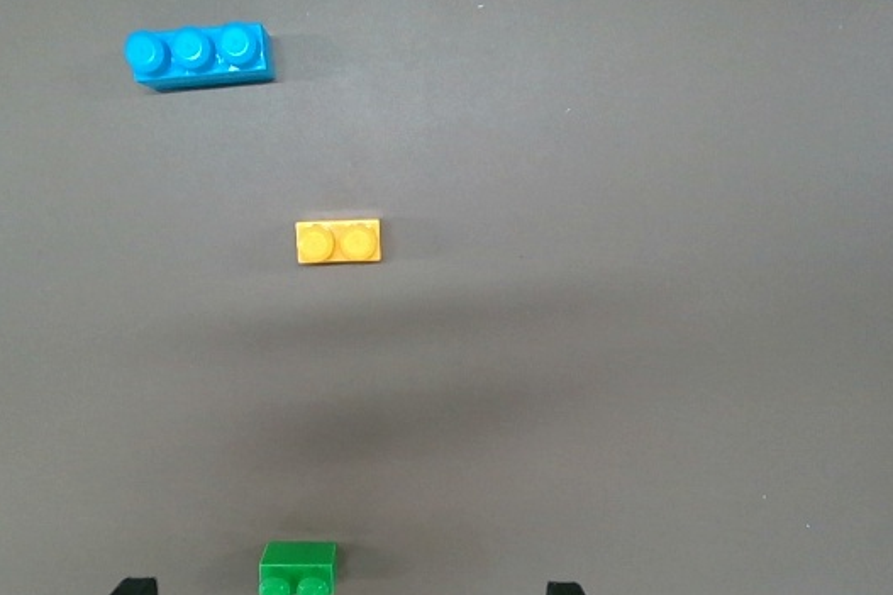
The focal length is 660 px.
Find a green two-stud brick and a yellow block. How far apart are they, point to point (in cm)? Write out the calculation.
Green two-stud brick: at (300, 573), depth ≈ 55.4 cm
Yellow block: at (341, 243), depth ≈ 48.7 cm
Gap in the image plane ≈ 27.1 cm
Depth gap = 55.4 - 48.7 = 6.7 cm
Total distance = sqrt(gap in the image plane^2 + depth gap^2) = sqrt(27.1^2 + 6.7^2) = 27.9 cm
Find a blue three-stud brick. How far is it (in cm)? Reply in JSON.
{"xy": [199, 55], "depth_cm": 44.7}
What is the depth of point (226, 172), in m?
0.512
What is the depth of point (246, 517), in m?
0.584
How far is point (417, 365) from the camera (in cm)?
55.2
